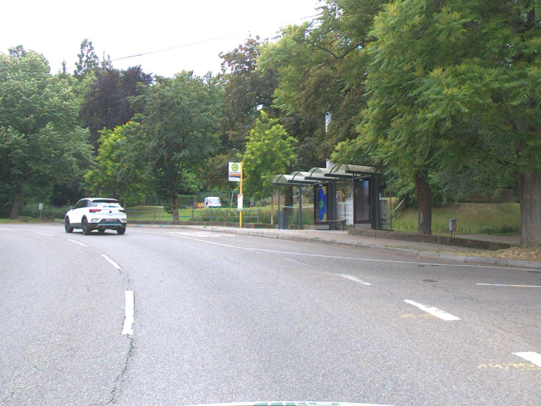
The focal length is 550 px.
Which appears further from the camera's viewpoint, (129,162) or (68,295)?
(129,162)

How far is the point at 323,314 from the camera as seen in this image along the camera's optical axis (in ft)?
25.2

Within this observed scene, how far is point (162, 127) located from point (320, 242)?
2011cm

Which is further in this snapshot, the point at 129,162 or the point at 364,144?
the point at 129,162

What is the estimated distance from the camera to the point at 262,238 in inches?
885

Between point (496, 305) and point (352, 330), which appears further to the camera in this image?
point (496, 305)

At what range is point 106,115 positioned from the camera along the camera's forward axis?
63.8 meters

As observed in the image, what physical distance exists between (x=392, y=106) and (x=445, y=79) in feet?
23.2

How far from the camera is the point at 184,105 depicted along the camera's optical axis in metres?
36.8

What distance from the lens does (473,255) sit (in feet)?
47.0

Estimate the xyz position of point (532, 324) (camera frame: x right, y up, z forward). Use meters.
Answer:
(3.29, -1.46, 6.88)

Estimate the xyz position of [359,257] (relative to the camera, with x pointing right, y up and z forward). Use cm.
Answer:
(245, -142, 1492)

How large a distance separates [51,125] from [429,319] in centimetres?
4210

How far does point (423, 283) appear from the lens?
10.3 metres

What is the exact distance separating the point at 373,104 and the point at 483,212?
31.3 meters

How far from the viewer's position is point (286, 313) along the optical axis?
7695 mm

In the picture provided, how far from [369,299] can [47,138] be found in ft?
131

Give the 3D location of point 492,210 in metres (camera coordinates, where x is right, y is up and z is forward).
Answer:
(18.19, -0.56, 44.86)

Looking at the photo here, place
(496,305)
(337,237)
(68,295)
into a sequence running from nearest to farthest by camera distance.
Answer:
(496,305) < (68,295) < (337,237)

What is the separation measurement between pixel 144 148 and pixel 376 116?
27.4 metres

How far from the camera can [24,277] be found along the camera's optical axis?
11156 millimetres

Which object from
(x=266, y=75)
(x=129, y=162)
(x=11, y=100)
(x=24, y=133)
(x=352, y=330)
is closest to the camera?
(x=352, y=330)

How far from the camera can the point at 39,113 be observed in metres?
44.3
